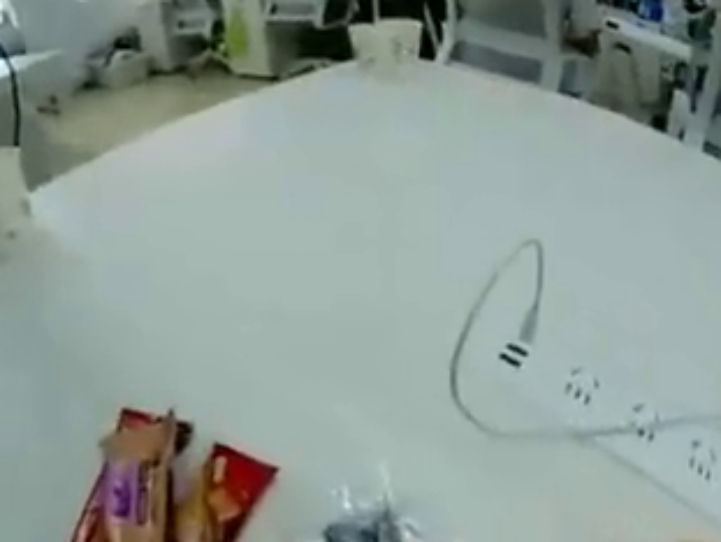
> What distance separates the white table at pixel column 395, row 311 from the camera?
28.8 centimeters.
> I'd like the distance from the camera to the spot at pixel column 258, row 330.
27.4 centimeters.
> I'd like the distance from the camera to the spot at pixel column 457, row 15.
170.8 centimeters.
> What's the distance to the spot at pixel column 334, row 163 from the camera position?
45.3 centimeters.
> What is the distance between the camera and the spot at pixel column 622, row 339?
27.5 centimeters.
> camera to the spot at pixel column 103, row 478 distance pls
16.2 centimeters.
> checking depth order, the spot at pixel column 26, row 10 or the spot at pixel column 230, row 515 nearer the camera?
The spot at pixel column 230, row 515.
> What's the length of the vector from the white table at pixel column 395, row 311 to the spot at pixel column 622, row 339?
14.6 centimeters.
